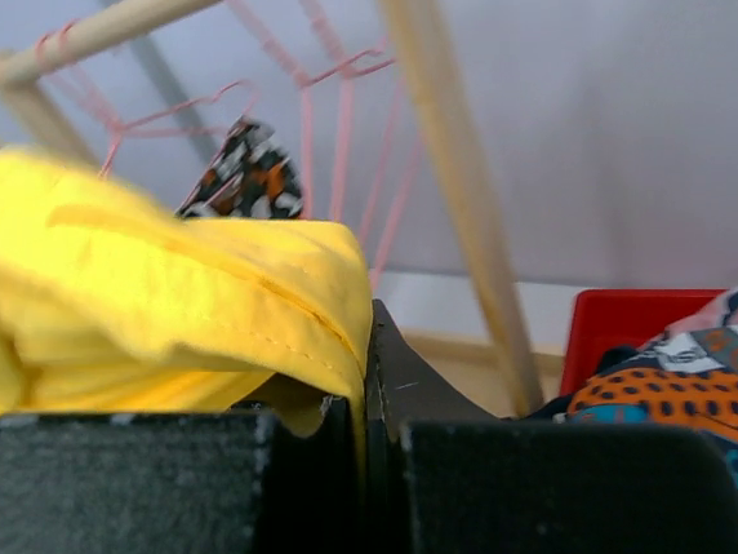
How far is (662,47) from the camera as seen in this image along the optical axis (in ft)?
1.649

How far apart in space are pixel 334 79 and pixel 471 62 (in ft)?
0.639

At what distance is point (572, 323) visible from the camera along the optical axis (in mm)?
638

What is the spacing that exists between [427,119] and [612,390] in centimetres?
26.4

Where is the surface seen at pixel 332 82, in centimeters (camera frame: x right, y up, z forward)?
(-5.1, 26.9, 70.4)

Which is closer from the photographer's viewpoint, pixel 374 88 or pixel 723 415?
pixel 723 415

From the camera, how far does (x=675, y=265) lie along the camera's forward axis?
658 mm

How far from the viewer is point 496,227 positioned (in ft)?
1.315

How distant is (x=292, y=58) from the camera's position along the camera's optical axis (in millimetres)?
713

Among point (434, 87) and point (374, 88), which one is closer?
point (434, 87)

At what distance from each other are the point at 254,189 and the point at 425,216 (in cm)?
29.1

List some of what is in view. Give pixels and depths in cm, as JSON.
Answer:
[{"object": "red bin", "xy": [639, 322], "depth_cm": 64.4}]

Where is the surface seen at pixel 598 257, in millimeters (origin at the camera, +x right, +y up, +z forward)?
(320, 27, 709)

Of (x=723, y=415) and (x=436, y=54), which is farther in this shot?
(x=723, y=415)

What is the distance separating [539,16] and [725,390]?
1.323 feet

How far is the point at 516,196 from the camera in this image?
704 millimetres

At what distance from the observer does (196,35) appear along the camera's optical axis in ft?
2.528

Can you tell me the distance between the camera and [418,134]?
0.708 meters
